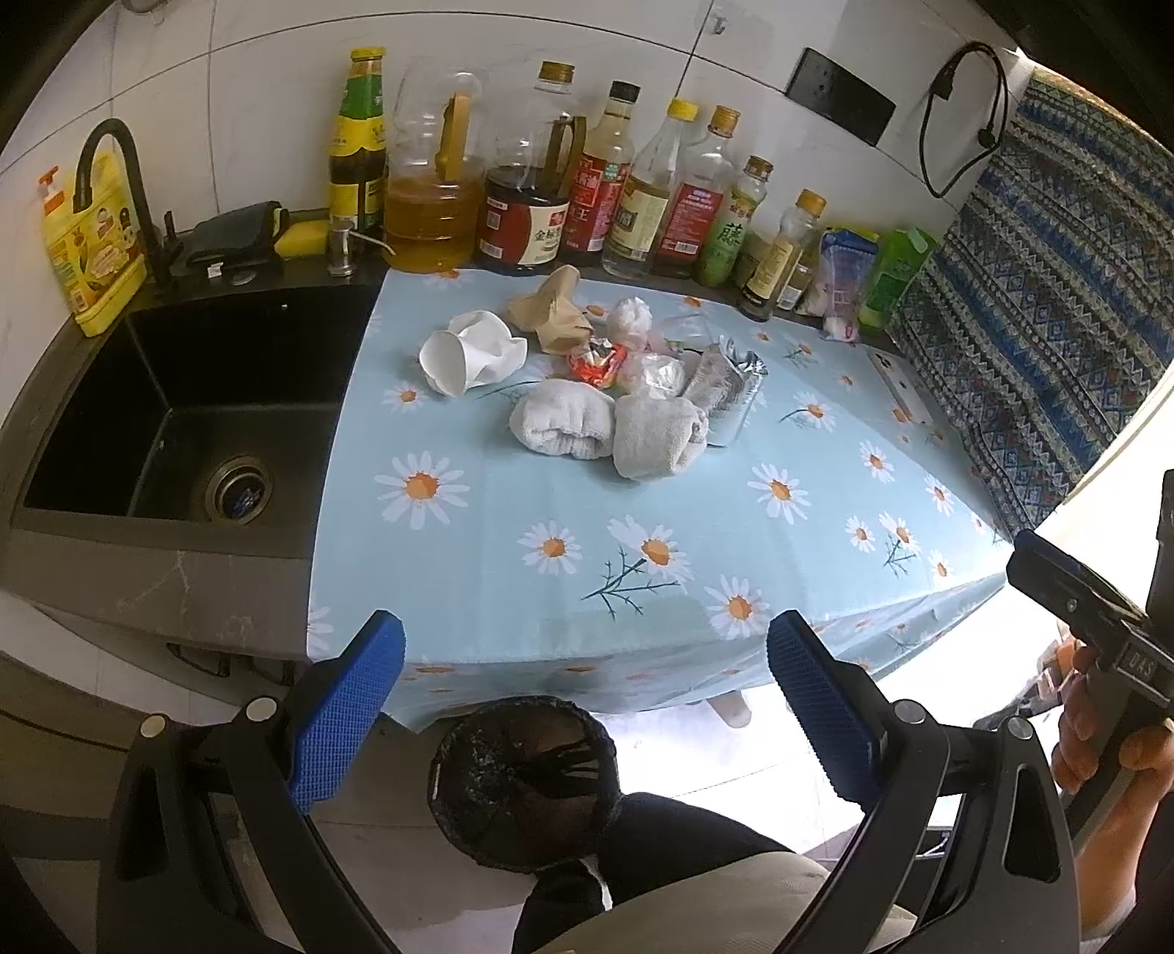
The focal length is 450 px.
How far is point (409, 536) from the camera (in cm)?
28.7
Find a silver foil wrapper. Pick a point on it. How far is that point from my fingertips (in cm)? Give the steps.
Where the fingertips would meet: at (588, 608), depth ≈ 13.1 cm
Silver foil wrapper: at (727, 379), depth ≈ 35.8 cm
Ahead = object depth − fingertip depth = 35.8 − 13.1 = 22.7 cm
Right of the fingertips ≈ 11.5 cm
Down from the fingertips ≈ -12.8 cm
Distance = √(ahead² + right² + down²) = √(22.7² + 11.5² + (-12.8)²) = 28.5 cm
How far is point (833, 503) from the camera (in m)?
0.405
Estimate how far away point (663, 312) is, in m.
0.515
